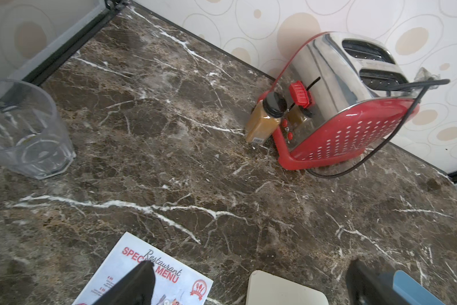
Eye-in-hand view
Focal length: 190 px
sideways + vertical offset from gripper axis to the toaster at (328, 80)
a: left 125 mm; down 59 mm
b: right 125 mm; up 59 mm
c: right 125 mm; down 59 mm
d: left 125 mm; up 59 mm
b
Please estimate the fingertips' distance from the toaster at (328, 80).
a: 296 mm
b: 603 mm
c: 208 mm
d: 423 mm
a
